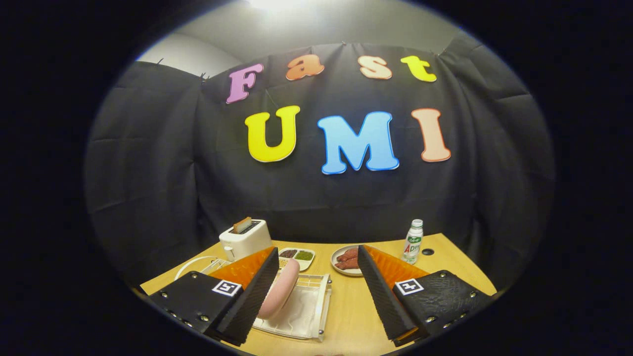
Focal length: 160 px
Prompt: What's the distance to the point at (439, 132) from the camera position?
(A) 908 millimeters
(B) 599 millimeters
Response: B

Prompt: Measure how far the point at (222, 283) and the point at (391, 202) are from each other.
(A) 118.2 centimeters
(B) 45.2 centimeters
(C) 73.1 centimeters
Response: C

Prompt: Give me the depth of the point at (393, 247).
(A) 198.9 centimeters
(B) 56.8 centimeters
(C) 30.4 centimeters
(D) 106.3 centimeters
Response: B

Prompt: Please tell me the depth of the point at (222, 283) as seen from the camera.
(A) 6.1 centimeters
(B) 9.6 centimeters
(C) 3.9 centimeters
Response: A

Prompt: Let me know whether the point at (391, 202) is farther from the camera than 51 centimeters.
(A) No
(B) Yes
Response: B

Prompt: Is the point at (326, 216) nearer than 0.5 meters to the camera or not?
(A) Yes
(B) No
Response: B

